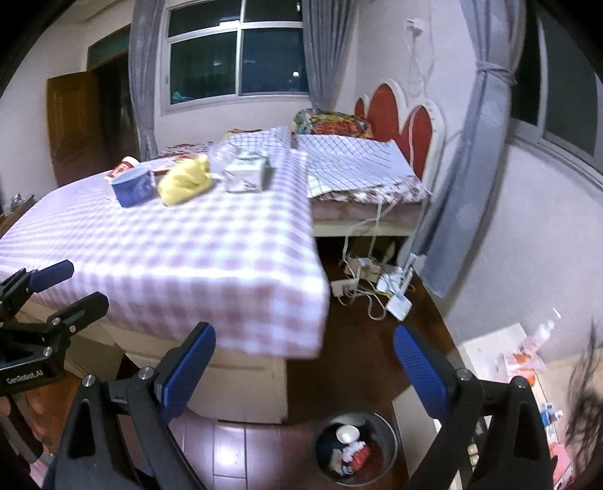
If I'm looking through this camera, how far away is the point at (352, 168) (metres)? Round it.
Around 1.21 m.
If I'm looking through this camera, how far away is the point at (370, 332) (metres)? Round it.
Around 1.01 m.
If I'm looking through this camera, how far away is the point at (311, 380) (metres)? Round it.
Around 0.82 m.
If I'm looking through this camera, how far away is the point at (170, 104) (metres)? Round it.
Around 1.76 m.
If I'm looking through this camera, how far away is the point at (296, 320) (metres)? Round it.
Around 0.20 m.
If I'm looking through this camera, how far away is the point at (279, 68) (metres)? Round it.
Around 1.76 m.
